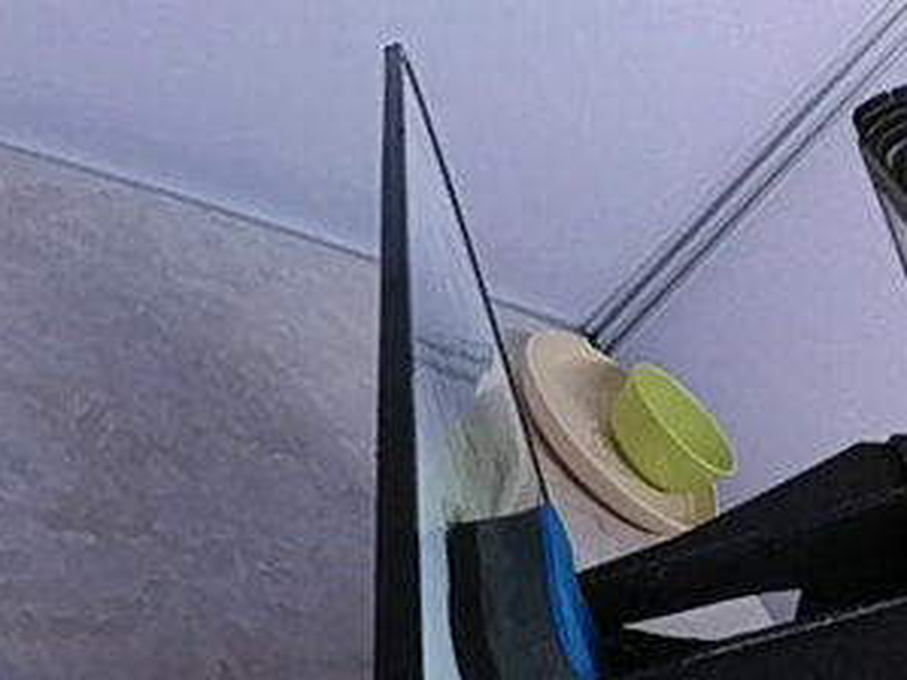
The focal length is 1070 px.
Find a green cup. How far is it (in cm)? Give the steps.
Location: (684, 462)
Edge pixels: (622, 390), (712, 480)
Apparent span = √((712 - 622)² + (480 - 390)²) = 127 px
Real span ≈ 9.6 cm
Distance = focal length × real span / apparent span = 1070 × 9.6 / 127 = 80.9 cm
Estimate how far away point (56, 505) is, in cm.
42.4
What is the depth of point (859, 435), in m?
0.850
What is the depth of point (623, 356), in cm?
104.8
